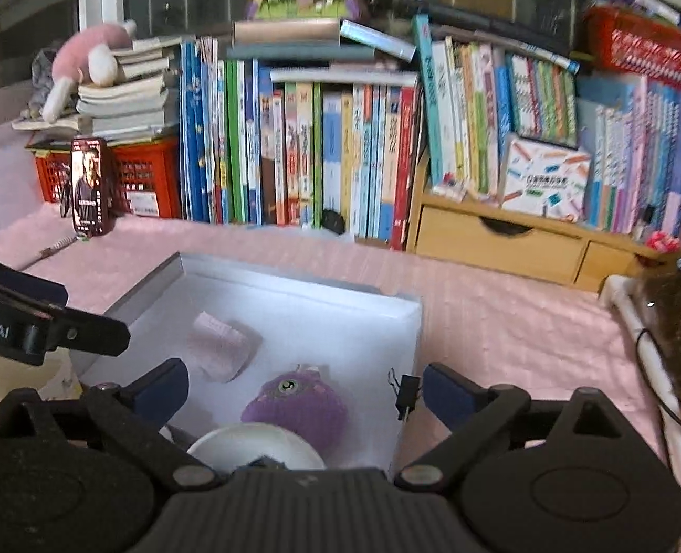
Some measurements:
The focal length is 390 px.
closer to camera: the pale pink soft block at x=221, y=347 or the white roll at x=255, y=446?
The nearer one is the white roll.
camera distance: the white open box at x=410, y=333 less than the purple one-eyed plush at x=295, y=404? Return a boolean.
False
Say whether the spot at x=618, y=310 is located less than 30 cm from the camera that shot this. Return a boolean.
False
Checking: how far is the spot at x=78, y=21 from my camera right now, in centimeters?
Looks like 60.3 cm.
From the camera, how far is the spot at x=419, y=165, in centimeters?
Roughly 49.4 cm from the viewpoint.
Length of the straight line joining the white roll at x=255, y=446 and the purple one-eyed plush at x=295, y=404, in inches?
3.1 in
